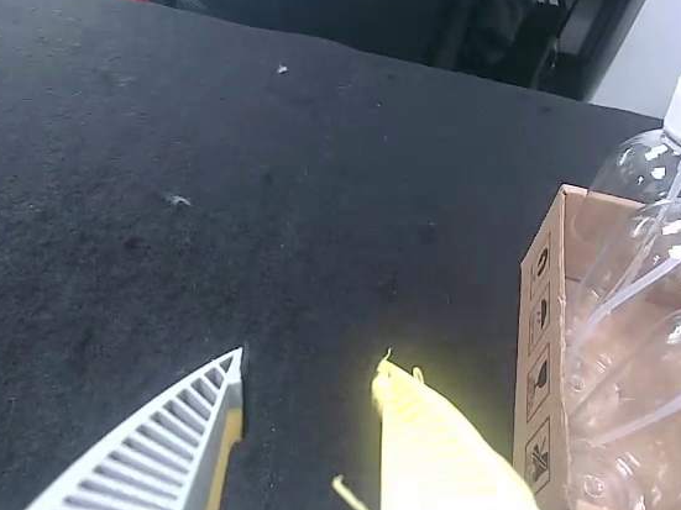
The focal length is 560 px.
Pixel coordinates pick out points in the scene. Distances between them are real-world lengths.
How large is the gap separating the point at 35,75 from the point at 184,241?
184 millimetres

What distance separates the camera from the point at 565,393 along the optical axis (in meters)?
0.192

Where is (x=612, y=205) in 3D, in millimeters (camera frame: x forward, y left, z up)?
(234, -108, 20)

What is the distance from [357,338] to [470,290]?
2.67 inches

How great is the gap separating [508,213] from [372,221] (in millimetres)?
82

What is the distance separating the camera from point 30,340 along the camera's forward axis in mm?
231

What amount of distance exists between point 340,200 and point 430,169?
6.7 centimetres

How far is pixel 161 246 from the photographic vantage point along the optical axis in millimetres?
278

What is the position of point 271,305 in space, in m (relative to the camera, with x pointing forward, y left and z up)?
(0.263, 0.033, -0.024)

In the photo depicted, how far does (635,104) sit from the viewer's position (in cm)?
177.6

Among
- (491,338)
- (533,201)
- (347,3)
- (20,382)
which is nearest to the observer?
(20,382)

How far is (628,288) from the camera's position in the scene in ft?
0.690

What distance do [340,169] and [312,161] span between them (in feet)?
0.060

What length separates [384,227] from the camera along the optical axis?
1.018ft

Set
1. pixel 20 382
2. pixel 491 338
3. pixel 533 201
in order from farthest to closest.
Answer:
pixel 533 201 > pixel 491 338 > pixel 20 382

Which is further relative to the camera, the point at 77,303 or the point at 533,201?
the point at 533,201

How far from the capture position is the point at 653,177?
0.209m

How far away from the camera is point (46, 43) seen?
391mm

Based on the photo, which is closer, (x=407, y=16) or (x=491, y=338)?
(x=491, y=338)

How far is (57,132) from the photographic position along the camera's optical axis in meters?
0.326

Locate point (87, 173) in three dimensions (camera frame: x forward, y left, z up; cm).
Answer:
(30.5, 14.1, 4.5)

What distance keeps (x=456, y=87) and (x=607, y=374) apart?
0.254m

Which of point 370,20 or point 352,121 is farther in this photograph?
point 370,20
